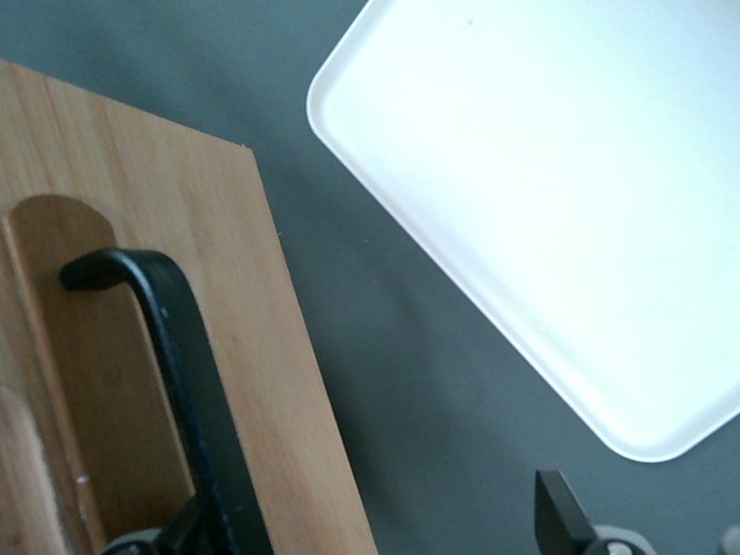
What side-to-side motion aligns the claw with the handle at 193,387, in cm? left by 4.3
